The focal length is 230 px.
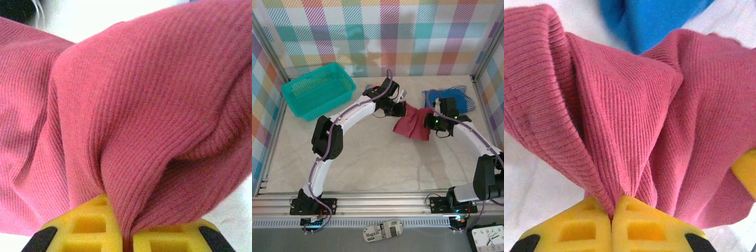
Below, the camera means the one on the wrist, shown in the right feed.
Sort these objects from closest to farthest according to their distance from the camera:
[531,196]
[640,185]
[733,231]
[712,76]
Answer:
[640,185], [712,76], [531,196], [733,231]

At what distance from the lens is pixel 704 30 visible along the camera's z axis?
1.077 ft

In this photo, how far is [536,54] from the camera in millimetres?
60

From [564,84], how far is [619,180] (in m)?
0.037

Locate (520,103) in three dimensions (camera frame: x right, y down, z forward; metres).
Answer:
(-0.032, -0.006, 0.063)

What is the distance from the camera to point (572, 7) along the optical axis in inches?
8.21

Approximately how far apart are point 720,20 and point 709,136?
0.972 ft

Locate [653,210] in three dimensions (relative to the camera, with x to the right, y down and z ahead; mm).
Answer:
(8, 28, 78)

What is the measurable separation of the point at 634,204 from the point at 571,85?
0.155 feet

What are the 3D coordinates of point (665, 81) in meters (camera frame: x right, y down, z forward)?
(0.016, -0.020, 0.103)

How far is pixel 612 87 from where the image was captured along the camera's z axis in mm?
79

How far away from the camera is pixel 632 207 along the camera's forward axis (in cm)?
8.0

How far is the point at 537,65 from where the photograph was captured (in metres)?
0.060

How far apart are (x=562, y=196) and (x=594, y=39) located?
0.152m

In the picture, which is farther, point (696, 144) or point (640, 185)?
point (696, 144)

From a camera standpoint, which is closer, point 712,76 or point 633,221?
point 633,221

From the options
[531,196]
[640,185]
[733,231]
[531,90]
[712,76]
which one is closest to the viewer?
[531,90]

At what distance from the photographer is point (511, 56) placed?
5.9cm

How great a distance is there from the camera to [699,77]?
0.116m

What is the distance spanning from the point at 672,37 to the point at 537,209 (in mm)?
168

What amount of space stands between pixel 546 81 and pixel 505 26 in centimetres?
1.8

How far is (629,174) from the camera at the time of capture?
3.37 inches

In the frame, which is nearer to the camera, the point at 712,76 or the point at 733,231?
the point at 712,76
